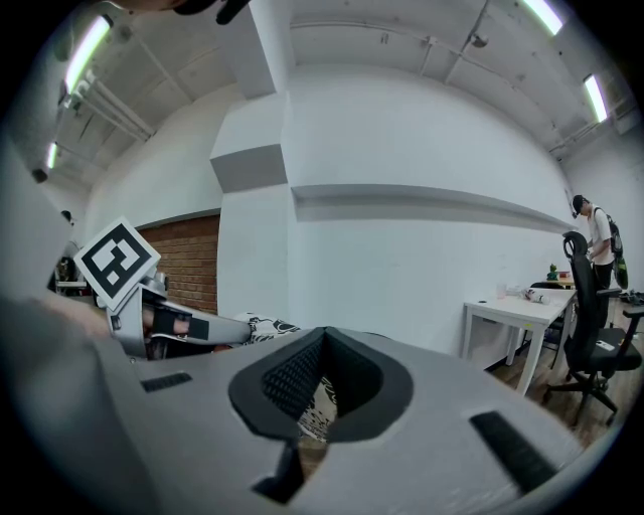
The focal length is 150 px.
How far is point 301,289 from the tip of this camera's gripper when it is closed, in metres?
0.810

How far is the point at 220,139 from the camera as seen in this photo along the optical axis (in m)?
0.665

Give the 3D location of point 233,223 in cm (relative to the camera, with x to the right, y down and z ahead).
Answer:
(-49.6, -16.7, 77.1)

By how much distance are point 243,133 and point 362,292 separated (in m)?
1.150

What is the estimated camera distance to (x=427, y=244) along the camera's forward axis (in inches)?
34.74

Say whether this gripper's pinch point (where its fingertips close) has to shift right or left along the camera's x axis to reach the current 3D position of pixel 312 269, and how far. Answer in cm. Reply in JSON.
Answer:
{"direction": "left", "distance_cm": 5.5}

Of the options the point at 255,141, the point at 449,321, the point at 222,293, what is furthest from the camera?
the point at 449,321

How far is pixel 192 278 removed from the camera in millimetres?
967

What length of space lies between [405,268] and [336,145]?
2.854 ft

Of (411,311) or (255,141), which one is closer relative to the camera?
(255,141)

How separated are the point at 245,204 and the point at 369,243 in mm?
766

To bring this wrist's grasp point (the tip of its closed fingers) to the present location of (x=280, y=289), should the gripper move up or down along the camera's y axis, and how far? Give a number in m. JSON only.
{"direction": "down", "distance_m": 0.120}

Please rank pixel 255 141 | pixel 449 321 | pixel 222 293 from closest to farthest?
pixel 255 141 < pixel 222 293 < pixel 449 321

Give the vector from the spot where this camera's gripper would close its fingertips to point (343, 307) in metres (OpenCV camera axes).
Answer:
(0.130, 0.265, 0.760)

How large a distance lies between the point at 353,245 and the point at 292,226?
379 mm

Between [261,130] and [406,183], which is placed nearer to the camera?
[261,130]

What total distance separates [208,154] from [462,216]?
2047 mm

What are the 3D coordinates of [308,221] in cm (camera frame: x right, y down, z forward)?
(-9.0, -20.0, 93.9)

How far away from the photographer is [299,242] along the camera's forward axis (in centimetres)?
92.5

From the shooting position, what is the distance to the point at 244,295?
0.720m

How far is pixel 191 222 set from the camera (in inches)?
39.99

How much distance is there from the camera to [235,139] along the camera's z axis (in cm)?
65.4

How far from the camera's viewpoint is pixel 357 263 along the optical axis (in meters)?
0.893

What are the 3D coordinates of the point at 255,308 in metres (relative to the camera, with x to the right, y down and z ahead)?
(-0.343, 0.277, 0.708)

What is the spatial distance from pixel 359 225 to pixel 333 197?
0.250 meters

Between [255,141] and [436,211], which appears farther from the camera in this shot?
[436,211]

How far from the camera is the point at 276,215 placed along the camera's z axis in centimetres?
75.8
